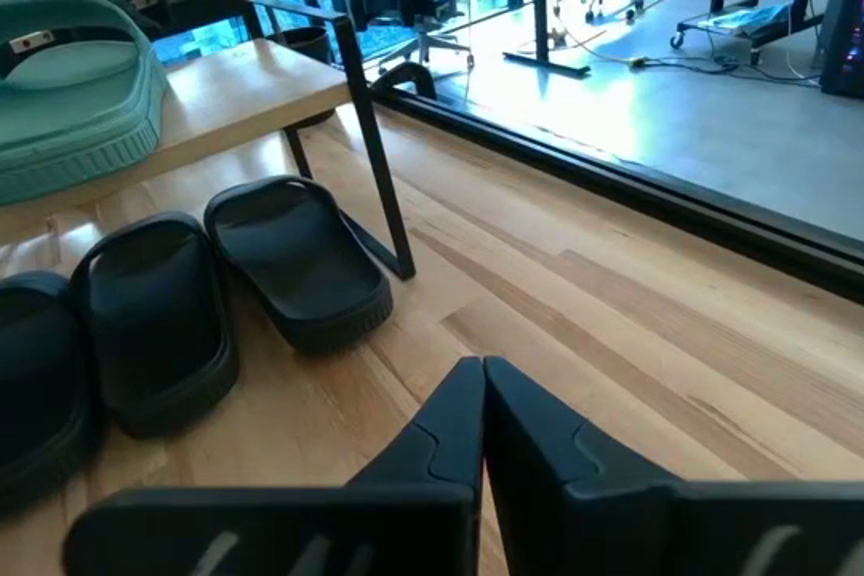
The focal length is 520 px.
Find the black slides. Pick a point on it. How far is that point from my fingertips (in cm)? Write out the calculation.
Where the fingertips would meet: at (487, 377), depth ≈ 10.9 cm
Black slides: at (157, 312), depth ≈ 35.1 cm
Ahead = object depth - fingertip depth = 35.1 - 10.9 = 24.2 cm
Right of the fingertips ≈ -20.1 cm
Down from the fingertips ≈ -0.3 cm
Straight-line distance = √(ahead² + right² + down²) = √(24.2² + (-20.1)² + (-0.3)²) = 31.5 cm
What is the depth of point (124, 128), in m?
0.234
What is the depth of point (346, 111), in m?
0.687
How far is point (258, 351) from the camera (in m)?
0.347
